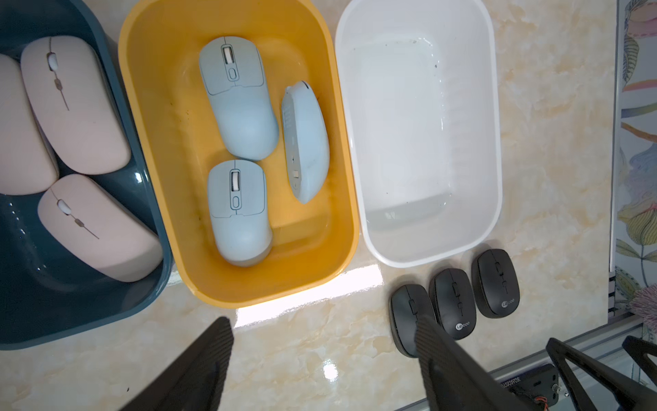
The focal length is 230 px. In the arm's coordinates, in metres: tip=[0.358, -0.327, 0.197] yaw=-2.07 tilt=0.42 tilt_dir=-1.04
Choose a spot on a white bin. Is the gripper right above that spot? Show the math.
White bin: pixel (416, 49)
Spot straight below the gripper: (292, 228)
Offset right in the picture: about 0.151 m
Offset up in the picture: about 0.197 m
Picture right, in the arm's axes = (cos(yaw), sin(yaw)) = (cos(-2.07), sin(-2.07)) = (-0.479, -0.878)
Picture up, in the arm's axes = (-sin(yaw), cos(yaw)) = (0.878, -0.479)
Move = offset right * picture right + offset up * picture up = 0.151 * (-0.479, -0.878) + 0.197 * (0.878, -0.479) = (0.101, -0.227) m
Target = tip + move = (0.358, -0.327) + (0.101, -0.227) = (0.459, -0.554) m
Distance to move = sqrt(0.101^2 + (-0.227)^2) = 0.248 m
Lined up (within 0.02 m)? 0.248 >= 0.02, so no
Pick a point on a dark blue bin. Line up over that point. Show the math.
Dark blue bin: pixel (58, 298)
Spot straight below the gripper: (292, 228)
Offset right in the picture: about -0.226 m
Offset up in the picture: about -0.050 m
Picture right, in the arm's axes = (cos(yaw), sin(yaw)) = (cos(-2.07), sin(-2.07)) = (-0.479, -0.878)
Picture up, in the arm's axes = (-sin(yaw), cos(yaw)) = (0.878, -0.479)
Move = offset right * picture right + offset up * picture up = -0.226 * (-0.479, -0.878) + (-0.050) * (0.878, -0.479) = (0.064, 0.222) m
Target = tip + move = (0.358, -0.327) + (0.064, 0.222) = (0.422, -0.105) m
Distance to move = sqrt(0.064^2 + 0.222^2) = 0.231 m
Already lined up (within 0.02 m)? 0.231 >= 0.02, so no
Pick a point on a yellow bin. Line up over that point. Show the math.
Yellow bin: pixel (167, 30)
Spot straight below the gripper: (292, 228)
Offset right in the picture: about -0.102 m
Offset up in the picture: about 0.172 m
Picture right, in the arm's axes = (cos(yaw), sin(yaw)) = (cos(-2.07), sin(-2.07)) = (-0.479, -0.878)
Picture up, in the arm's axes = (-sin(yaw), cos(yaw)) = (0.878, -0.479)
Move = offset right * picture right + offset up * picture up = -0.102 * (-0.479, -0.878) + 0.172 * (0.878, -0.479) = (0.200, 0.007) m
Target = tip + move = (0.358, -0.327) + (0.200, 0.007) = (0.558, -0.320) m
Distance to move = sqrt(0.200^2 + 0.007^2) = 0.200 m
Already lined up (within 0.02 m)? 0.200 >= 0.02, so no
